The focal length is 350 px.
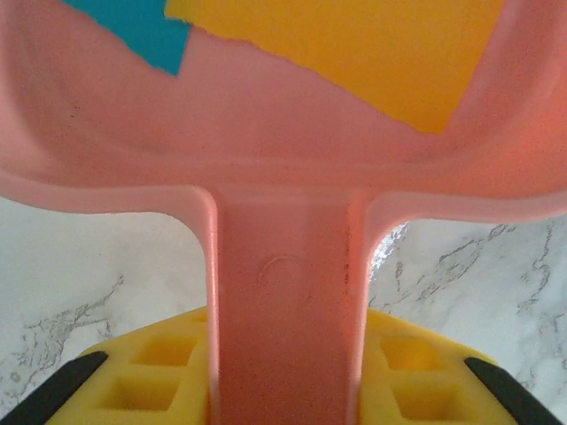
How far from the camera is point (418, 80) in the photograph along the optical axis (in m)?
0.088

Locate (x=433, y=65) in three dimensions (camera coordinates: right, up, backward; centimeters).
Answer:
(3.8, 3.7, -8.7)

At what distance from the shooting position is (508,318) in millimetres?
126

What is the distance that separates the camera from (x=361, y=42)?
0.086 m

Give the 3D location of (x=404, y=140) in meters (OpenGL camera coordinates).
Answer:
(0.032, 0.018, -0.090)

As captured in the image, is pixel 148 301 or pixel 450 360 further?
pixel 148 301

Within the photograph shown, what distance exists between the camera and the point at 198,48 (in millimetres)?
86

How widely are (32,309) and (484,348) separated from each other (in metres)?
0.172

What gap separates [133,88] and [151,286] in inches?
2.73

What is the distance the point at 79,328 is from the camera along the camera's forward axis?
0.131 m

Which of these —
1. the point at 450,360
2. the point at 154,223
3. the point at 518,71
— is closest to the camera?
the point at 450,360

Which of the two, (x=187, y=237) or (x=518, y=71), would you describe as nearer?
(x=518, y=71)

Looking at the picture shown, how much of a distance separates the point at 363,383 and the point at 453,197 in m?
0.034

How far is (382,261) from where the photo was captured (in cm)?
11.8

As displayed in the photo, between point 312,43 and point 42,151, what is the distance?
6.5 cm

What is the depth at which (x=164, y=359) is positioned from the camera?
0.069 m

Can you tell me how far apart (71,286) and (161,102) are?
80mm

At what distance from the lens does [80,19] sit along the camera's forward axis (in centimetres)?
8.2

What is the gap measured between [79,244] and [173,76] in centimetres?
6.9

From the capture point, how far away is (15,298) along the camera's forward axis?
12.6 centimetres

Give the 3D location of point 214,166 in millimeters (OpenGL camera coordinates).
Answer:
(-17, 11, -86)

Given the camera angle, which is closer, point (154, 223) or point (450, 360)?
point (450, 360)

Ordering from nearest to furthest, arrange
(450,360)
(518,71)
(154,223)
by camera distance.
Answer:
(450,360), (518,71), (154,223)
